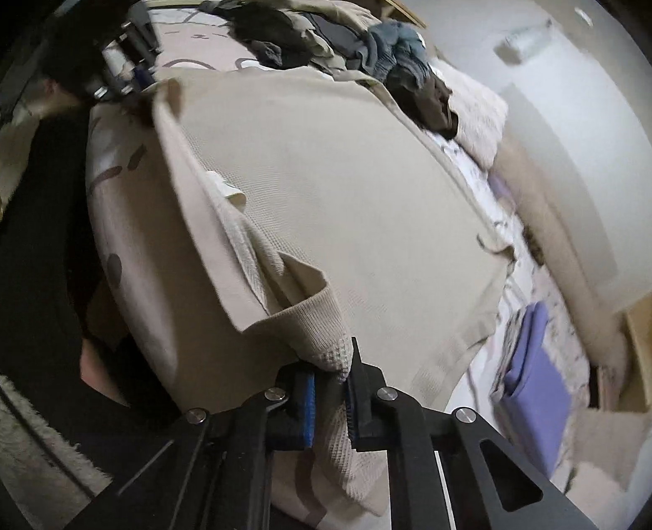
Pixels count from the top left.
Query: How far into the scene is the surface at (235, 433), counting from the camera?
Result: ~5.6 centimetres
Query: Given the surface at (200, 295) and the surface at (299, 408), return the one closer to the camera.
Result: the surface at (299, 408)
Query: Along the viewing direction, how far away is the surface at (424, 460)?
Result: ~4.6 centimetres
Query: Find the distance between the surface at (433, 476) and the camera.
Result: ~4.0 centimetres
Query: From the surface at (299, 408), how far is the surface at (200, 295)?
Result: ~10.1 centimetres
